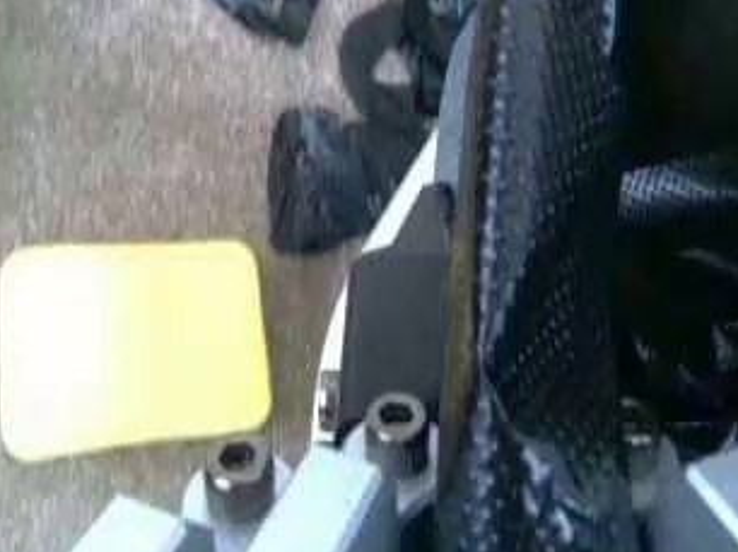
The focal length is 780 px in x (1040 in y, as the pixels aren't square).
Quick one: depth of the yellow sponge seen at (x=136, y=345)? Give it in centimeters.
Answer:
35.0cm
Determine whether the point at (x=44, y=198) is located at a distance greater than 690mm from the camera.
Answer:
no
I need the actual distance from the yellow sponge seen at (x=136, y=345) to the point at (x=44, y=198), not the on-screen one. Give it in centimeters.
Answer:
7.6cm
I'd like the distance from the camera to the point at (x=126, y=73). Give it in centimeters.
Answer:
40.1cm
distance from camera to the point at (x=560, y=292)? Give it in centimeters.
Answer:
8.8cm
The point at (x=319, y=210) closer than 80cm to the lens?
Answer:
yes
